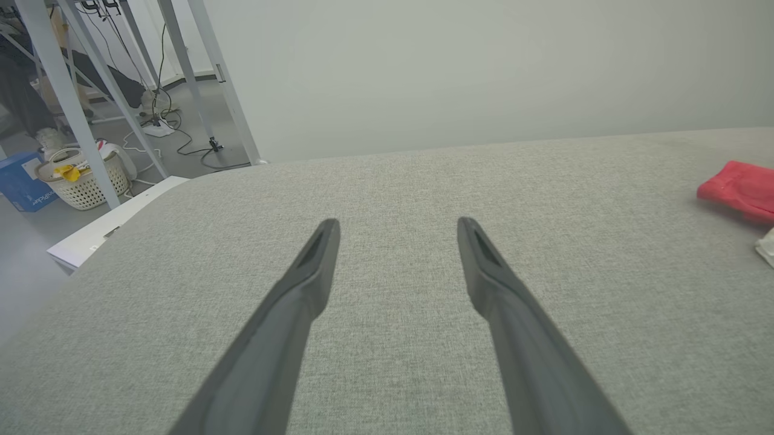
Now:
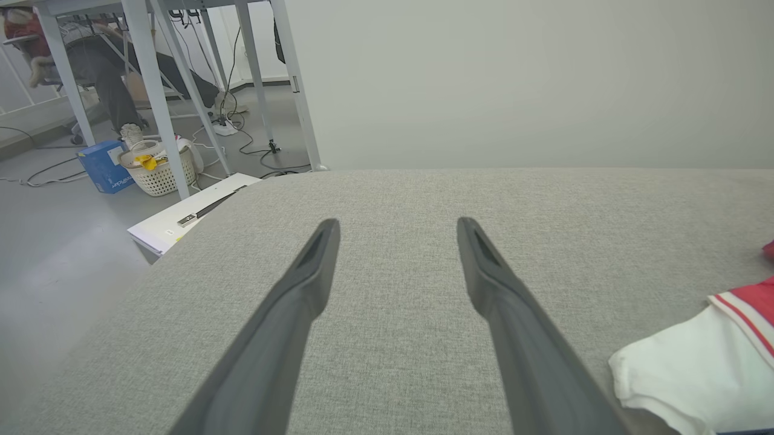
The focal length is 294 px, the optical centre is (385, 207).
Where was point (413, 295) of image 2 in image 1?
[341, 289]
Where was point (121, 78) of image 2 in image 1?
[32, 83]
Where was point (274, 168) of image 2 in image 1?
[217, 168]
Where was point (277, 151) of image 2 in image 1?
[219, 149]
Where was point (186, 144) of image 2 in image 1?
[113, 149]
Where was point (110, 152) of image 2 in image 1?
[25, 165]
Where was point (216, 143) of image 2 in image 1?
[147, 146]
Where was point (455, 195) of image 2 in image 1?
[390, 179]
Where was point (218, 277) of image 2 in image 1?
[127, 294]
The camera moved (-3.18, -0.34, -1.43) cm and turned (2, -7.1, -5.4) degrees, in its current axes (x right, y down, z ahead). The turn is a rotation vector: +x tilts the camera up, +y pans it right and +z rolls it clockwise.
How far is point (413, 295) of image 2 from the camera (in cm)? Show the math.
In image 1: (341, 289)
Lens distortion: small
Corrected for the turn = (341, 289) rotated by (-2, 7.1, 5.4) degrees = (369, 296)
Parallax in x = 369 − 413 = -44 px
Pixels from centre = 369 − 385 = -16 px
Depth = (focal length × move right − pixels from centre × move ahead) / parallax = (294 × (-3.18) − (-16) × (-1.43)) / (-44) = (-934.92 − 22.88) / (-44) = -957.8 / (-44) = 21.8 cm
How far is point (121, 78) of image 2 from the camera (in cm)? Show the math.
In image 1: (32, 83)
Lens distortion: too large to triangulate
Depth by eye ≈ 154.6 cm
